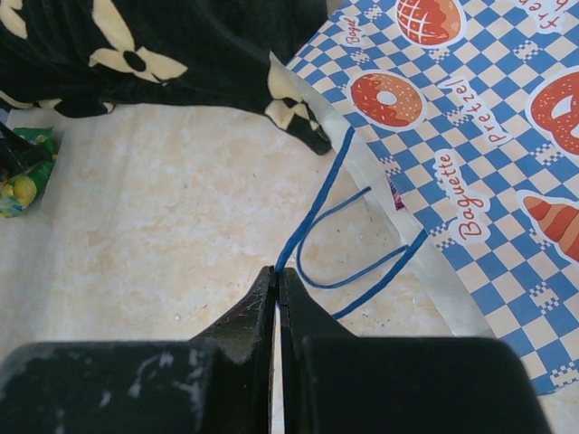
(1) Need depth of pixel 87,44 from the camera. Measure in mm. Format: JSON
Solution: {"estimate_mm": 445}
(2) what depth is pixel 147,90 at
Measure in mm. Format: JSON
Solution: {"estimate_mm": 523}
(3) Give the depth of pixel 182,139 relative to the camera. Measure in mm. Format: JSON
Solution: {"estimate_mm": 506}
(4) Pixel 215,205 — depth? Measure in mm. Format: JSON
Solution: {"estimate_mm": 462}
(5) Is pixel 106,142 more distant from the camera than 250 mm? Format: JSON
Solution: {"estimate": true}
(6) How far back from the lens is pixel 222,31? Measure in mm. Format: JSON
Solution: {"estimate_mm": 380}
